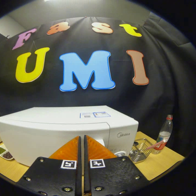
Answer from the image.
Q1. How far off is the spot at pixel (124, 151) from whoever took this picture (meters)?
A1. ~0.178 meters

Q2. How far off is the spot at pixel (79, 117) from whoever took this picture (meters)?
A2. ~0.222 meters

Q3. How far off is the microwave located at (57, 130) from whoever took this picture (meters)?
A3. ~0.144 meters

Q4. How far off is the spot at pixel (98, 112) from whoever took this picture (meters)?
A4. ~0.297 meters

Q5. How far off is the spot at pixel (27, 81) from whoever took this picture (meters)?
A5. ~0.459 meters

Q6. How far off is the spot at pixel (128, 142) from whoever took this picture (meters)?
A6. ~0.177 meters

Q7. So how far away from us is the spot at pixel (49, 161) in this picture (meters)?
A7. ~0.056 meters

